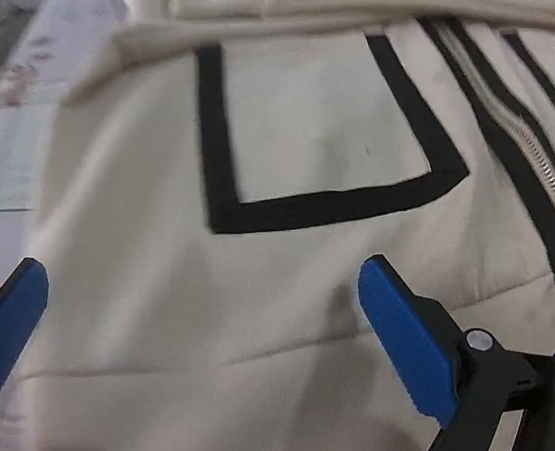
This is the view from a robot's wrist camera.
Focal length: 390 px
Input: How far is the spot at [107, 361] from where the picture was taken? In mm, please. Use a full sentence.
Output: The camera sees the spot at [107, 361] at a depth of 118 millimetres.
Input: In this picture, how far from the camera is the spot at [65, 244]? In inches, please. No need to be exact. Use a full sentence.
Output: The camera is separated from the spot at [65, 244] by 5 inches.
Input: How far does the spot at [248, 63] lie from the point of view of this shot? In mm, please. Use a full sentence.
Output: In camera coordinates, the spot at [248, 63] has a depth of 203 millimetres.
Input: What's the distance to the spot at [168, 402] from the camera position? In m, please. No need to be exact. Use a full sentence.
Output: Relative to the camera, the spot at [168, 402] sits at a depth of 0.11 metres.
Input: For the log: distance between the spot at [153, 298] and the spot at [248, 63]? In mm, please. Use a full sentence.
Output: As the crow flies, the spot at [153, 298] to the spot at [248, 63] is 140 millimetres.
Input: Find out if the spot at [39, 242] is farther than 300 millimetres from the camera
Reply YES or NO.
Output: NO
